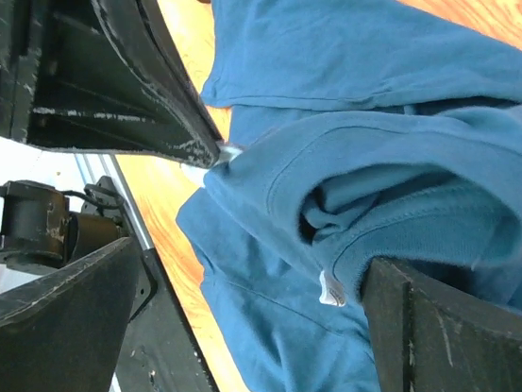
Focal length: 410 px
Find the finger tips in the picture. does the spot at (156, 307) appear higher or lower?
lower
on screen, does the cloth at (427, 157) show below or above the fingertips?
above
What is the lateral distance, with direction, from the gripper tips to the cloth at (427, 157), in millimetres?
right 53 mm
